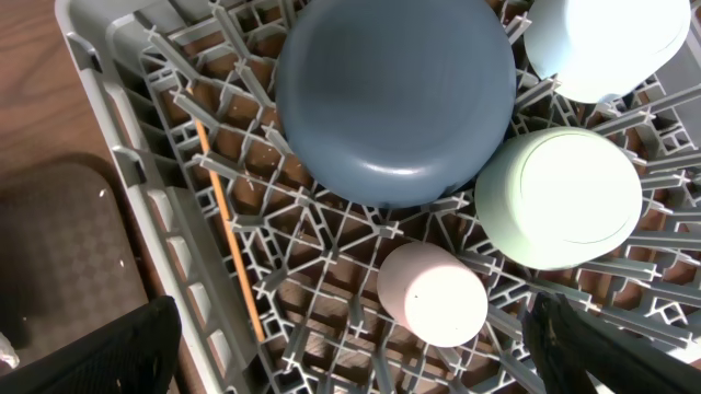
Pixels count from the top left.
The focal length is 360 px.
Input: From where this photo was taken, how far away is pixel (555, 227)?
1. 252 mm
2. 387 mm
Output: 1
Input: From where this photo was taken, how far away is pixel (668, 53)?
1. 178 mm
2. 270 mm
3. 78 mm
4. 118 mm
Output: 2
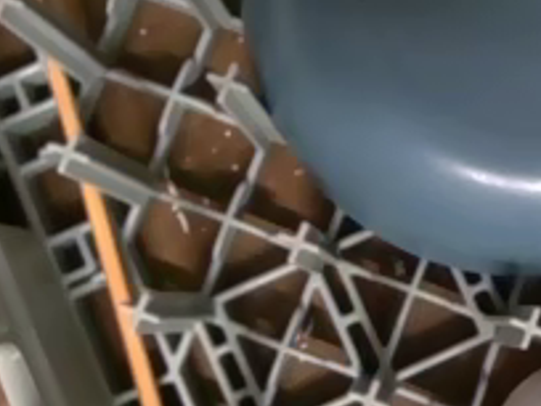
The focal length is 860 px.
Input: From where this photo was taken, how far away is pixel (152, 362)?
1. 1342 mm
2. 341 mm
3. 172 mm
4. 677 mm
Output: 2
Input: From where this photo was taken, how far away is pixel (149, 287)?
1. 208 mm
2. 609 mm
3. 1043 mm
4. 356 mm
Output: 4
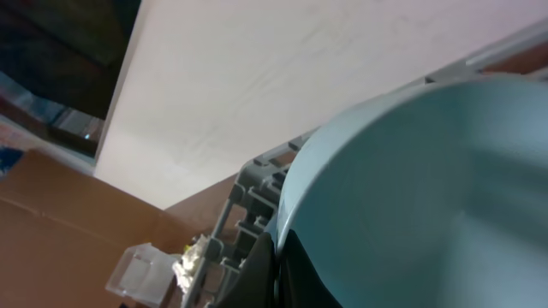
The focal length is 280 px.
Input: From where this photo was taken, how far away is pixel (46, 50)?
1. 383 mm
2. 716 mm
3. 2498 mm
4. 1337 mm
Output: 4
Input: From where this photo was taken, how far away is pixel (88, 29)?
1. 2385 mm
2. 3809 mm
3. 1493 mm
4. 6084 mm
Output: 3
